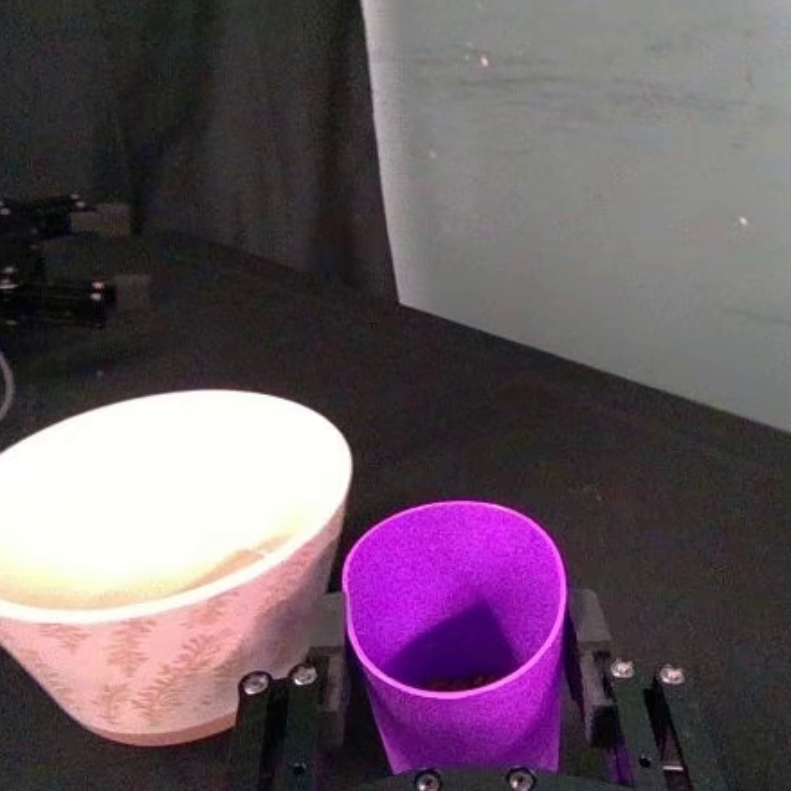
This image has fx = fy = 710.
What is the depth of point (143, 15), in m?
0.802
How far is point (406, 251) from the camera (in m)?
1.030
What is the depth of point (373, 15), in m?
0.926
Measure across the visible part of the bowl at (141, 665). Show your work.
Physical span: about 12.8 cm
Opposite edges: (27, 673), (301, 407)
Span in the image = sqrt((301 - 27)^2 + (673 - 407)^2) = 382 px
